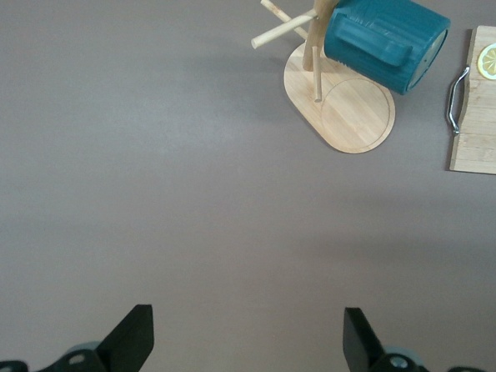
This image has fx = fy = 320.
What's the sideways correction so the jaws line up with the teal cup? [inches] right 4.6
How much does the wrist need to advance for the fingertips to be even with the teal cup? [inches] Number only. 5.4
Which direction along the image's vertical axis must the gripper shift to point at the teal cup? up
